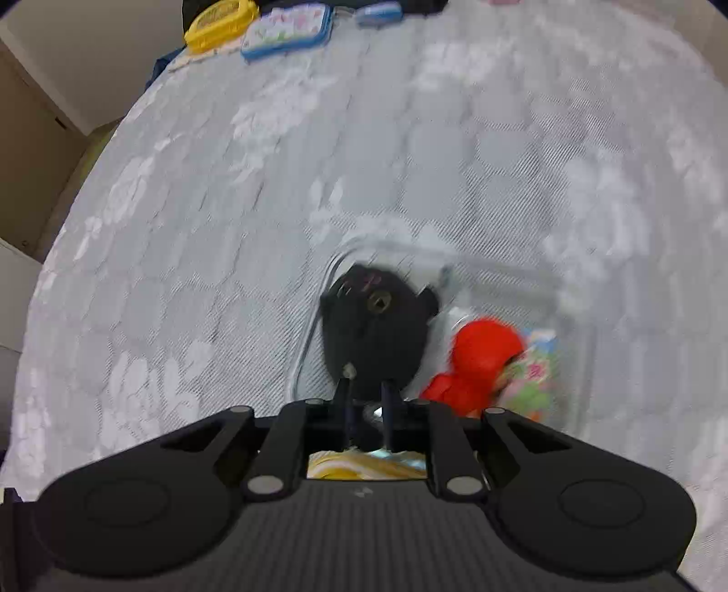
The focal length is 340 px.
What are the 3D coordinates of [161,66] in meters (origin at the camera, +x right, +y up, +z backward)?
(-0.779, 0.931, -0.876)

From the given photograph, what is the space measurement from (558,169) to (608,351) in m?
0.190

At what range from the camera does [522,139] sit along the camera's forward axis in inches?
12.08

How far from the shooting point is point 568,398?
0.734 feet

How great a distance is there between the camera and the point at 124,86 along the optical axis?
1.096 meters

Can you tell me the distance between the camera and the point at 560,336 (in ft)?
0.787

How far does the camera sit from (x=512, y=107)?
0.325 meters

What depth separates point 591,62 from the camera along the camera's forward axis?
346 millimetres

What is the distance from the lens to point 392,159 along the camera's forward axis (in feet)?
1.047

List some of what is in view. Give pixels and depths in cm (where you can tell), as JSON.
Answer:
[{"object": "red toy", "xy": [478, 360], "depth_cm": 19.8}, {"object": "blue-rimmed case", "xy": [286, 29], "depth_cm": 40.4}, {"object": "yellow case", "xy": [221, 22]}, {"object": "plush toy", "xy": [373, 328]}, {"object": "container", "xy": [573, 291], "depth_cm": 24.9}]

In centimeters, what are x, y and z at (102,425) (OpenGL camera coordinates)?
(-28.6, -12.8, -27.2)

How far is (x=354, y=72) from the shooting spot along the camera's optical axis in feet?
1.253

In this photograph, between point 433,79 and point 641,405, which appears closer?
point 641,405

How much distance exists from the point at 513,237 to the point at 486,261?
0.037 meters

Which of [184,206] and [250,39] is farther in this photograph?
[250,39]

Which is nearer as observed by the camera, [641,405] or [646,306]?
[641,405]

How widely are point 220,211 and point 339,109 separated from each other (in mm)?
184

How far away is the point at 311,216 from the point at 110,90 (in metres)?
1.833
